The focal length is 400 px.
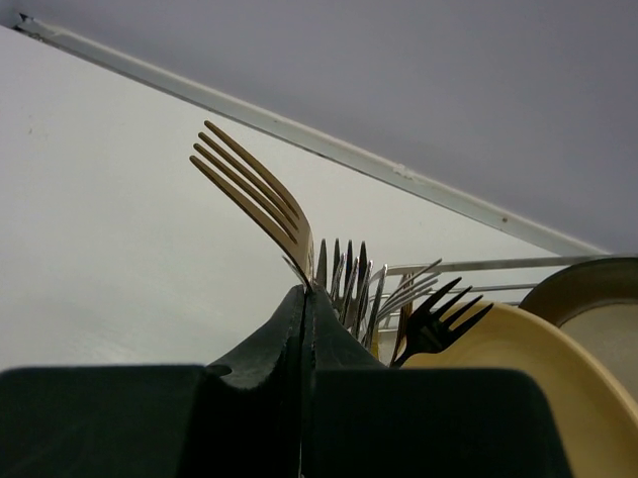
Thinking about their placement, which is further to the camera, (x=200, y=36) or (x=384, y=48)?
(x=200, y=36)

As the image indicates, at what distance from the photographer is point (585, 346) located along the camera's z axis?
10.07 inches

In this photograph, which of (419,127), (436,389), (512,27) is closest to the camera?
(436,389)

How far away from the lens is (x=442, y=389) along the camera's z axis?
33 millimetres

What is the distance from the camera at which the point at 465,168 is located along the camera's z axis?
487mm

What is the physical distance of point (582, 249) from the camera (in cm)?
48.6

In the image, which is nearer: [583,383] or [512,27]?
[583,383]

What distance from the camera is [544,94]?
0.380m

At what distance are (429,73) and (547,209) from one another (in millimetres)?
225

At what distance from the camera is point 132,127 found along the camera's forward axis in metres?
0.494

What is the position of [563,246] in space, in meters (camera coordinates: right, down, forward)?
(0.302, 0.009, 0.485)

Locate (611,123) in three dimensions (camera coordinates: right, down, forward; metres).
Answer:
(0.279, -0.110, 0.375)

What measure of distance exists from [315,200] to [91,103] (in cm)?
31.5

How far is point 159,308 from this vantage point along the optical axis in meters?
0.381

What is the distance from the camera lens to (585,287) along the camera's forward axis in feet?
0.804

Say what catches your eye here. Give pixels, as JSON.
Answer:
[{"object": "gold fork", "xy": [258, 195]}]

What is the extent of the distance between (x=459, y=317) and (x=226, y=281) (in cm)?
25.7

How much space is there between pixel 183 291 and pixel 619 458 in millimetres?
348
